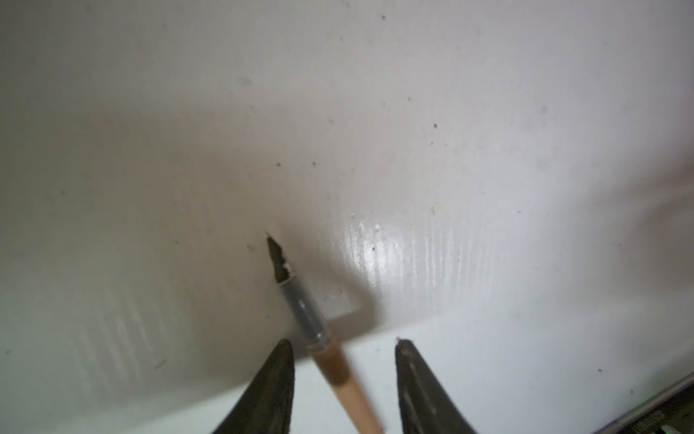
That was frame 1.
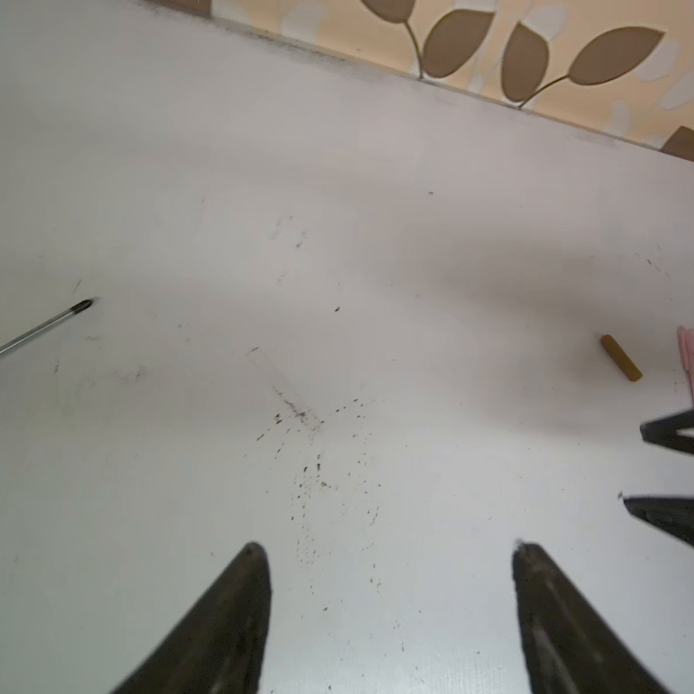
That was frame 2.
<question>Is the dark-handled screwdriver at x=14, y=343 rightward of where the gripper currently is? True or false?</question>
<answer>false</answer>
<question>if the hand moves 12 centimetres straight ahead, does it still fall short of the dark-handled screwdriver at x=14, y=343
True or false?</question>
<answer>true</answer>
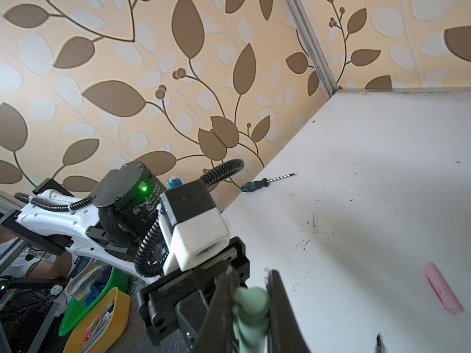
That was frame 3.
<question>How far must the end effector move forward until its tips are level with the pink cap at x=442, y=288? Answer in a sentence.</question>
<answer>Moving straight along its axis, the tool tip reaches the level of the pink cap at x=442, y=288 after 11.2 centimetres.</answer>
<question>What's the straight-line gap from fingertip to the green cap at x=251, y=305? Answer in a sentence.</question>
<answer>Measured at the fingertips, my distance to the green cap at x=251, y=305 is 2.5 centimetres.</answer>
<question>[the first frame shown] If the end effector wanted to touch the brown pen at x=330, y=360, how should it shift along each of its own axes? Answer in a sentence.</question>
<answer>Relative to the jaws and in their own frame, the brown pen at x=330, y=360 is 0.6 centimetres left, 1.1 centimetres down and 0.6 centimetres forward.</answer>
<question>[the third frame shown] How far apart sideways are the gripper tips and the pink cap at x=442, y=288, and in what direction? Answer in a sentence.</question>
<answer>To line the gripper up with the pink cap at x=442, y=288, it needs to move 27.1 centimetres right.</answer>
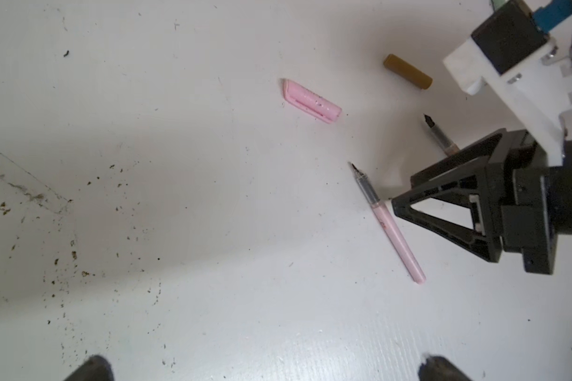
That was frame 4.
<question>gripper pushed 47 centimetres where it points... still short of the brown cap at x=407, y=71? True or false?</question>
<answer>false</answer>
